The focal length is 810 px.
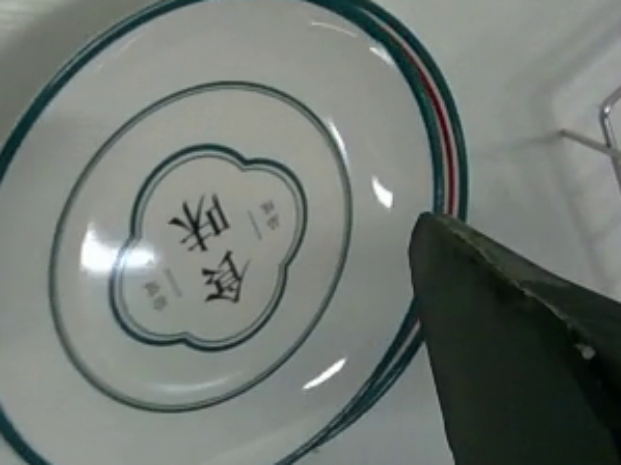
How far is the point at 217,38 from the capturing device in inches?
10.62

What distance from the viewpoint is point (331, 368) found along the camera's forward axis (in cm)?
34.2

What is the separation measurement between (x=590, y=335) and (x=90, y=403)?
0.224 metres

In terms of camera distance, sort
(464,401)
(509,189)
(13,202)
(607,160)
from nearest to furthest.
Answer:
(464,401) < (13,202) < (509,189) < (607,160)

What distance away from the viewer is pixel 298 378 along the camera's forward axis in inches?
13.14

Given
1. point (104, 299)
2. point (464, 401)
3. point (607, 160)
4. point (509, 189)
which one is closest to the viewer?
point (464, 401)

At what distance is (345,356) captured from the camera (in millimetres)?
345

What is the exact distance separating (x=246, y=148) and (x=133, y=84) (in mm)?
50

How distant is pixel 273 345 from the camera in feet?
1.057

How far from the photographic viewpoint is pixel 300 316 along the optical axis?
0.325m

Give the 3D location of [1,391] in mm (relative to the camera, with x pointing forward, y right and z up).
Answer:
(265, -103, -53)

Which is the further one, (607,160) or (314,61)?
(607,160)

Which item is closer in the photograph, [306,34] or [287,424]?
[306,34]

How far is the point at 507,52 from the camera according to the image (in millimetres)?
345

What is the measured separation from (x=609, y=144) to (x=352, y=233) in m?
0.145

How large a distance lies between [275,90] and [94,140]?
6.9cm

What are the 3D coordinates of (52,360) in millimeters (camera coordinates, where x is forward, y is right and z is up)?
(272, -87, -44)

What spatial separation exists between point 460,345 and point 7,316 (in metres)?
0.176

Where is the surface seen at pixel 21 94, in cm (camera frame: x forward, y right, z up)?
(23.9, -8.9, 4.2)

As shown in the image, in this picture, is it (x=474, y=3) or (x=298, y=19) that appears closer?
(x=298, y=19)

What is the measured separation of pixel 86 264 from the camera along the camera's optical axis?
10.56 inches

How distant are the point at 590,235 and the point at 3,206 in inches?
10.99

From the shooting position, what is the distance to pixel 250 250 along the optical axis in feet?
0.994
